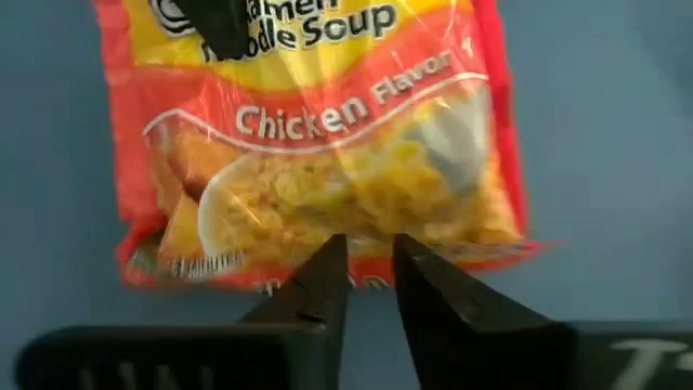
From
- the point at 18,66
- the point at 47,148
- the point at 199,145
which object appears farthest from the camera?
the point at 18,66

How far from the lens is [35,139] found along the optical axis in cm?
15.2

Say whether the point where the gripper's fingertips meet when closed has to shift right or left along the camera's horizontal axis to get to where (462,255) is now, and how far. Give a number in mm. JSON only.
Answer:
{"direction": "right", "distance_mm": 29}

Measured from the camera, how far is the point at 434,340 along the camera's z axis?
72 mm

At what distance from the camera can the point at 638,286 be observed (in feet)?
0.438

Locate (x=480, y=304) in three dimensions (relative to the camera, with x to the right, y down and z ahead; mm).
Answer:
(25, 21, 64)

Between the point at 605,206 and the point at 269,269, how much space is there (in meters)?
0.143

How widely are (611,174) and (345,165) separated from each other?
13.0 centimetres

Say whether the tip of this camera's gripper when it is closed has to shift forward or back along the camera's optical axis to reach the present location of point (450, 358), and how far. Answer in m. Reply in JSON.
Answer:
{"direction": "back", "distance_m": 0.044}

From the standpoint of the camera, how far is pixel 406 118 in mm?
108

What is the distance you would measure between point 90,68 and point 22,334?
0.124 m

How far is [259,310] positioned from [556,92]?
0.187m

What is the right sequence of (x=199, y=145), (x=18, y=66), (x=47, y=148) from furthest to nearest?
1. (x=18, y=66)
2. (x=47, y=148)
3. (x=199, y=145)

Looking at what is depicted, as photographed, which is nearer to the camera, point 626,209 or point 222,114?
point 222,114

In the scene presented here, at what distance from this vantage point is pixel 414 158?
0.107 meters

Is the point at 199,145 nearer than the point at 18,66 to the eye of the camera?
Yes

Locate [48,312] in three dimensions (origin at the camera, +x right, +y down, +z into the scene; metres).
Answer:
(-0.100, 0.041, 0.118)

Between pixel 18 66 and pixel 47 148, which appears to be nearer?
pixel 47 148

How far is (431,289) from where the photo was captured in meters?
0.073

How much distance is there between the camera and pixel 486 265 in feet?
0.425

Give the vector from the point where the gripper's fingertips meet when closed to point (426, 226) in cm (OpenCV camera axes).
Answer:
(1.5, -0.8, 0.2)

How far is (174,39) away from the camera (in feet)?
0.383

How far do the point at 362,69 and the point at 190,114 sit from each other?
56 millimetres

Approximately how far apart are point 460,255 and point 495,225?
0.015 metres

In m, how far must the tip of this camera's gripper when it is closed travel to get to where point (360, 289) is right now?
0.025

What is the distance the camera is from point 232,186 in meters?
0.111

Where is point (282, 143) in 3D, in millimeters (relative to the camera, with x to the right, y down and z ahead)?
(-20, -16, 112)
